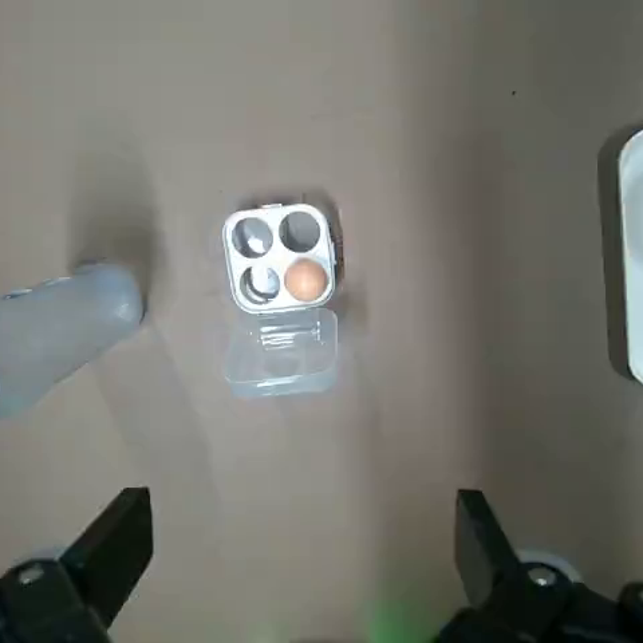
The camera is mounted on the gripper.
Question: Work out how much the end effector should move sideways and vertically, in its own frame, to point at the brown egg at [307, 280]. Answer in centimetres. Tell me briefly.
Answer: Move 2.3 centimetres left and 5.3 centimetres up.

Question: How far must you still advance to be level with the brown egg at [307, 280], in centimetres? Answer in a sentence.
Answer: Projected onto the approach axis, the distance from the fingertips to the brown egg at [307, 280] comes to 34.4 centimetres.

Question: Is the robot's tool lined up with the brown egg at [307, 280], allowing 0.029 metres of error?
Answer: No

